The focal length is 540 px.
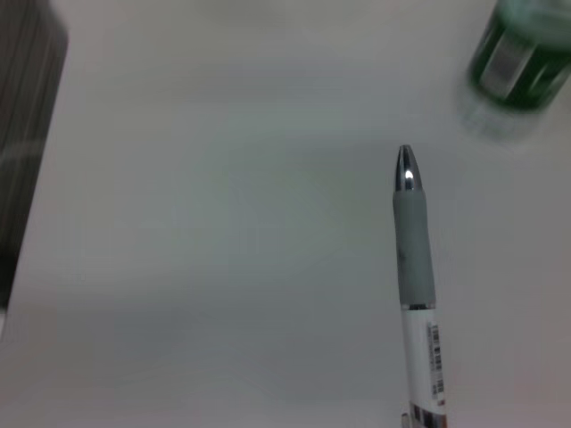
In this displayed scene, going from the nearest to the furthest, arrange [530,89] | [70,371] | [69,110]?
[70,371]
[530,89]
[69,110]

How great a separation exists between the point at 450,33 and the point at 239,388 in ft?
1.07

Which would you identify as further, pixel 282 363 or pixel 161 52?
pixel 161 52

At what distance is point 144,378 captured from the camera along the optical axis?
28.2cm

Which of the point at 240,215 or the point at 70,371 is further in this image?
the point at 240,215

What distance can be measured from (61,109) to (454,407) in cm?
31.1

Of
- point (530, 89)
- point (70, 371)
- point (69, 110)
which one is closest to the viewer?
point (70, 371)

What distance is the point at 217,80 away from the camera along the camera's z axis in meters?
0.40

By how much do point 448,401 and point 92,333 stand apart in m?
0.19

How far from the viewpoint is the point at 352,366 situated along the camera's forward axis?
292 mm

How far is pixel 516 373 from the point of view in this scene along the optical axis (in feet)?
0.97

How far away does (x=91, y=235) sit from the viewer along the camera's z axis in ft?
1.06

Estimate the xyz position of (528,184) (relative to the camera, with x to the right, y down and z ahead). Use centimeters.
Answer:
(16.0, -2.1, 36.7)

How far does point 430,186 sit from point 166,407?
0.21 m

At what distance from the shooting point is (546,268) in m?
0.33

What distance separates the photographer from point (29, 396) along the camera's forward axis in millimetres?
274

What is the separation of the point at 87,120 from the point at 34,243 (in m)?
0.10

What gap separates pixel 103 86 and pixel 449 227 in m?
0.26

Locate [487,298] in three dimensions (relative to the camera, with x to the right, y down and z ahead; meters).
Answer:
(0.115, 0.049, 0.320)

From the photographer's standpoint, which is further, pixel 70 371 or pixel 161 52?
pixel 161 52

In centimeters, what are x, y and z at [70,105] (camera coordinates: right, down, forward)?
(-15.2, -7.6, 37.6)

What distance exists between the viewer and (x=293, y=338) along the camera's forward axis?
29.9 centimetres

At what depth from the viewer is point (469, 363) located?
298mm
